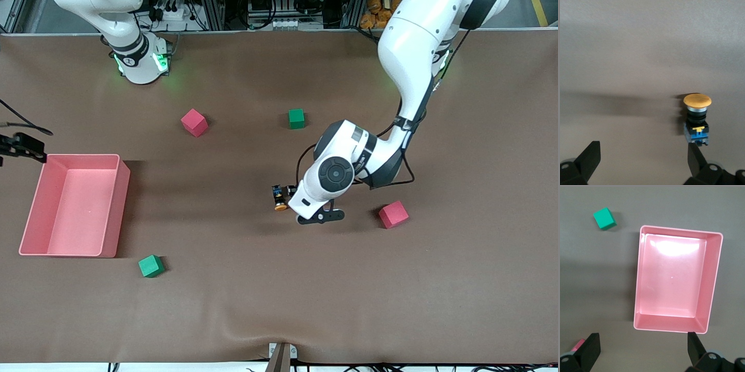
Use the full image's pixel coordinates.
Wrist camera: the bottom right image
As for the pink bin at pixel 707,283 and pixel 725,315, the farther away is pixel 725,315.
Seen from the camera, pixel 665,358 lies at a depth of 61 cm.
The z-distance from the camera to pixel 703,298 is 52 cm.
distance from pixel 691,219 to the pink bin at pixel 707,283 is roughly 23 cm
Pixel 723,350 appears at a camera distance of 61 cm.
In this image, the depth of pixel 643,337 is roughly 59 cm.
